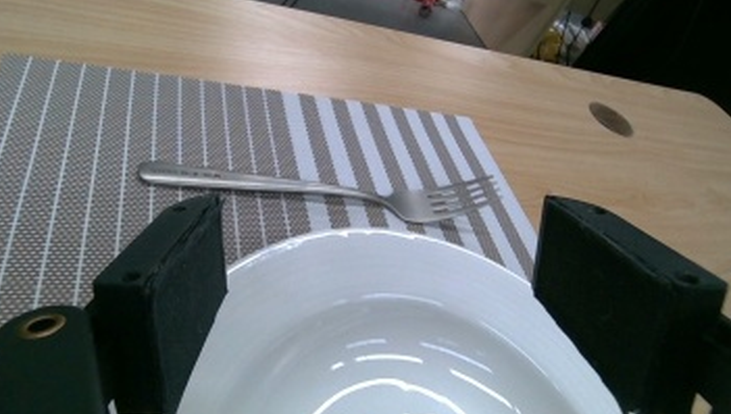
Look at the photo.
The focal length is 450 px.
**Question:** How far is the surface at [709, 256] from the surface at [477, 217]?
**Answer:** approx. 203 mm

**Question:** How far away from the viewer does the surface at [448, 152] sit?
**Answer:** approx. 316 mm

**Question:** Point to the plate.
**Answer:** [400, 363]

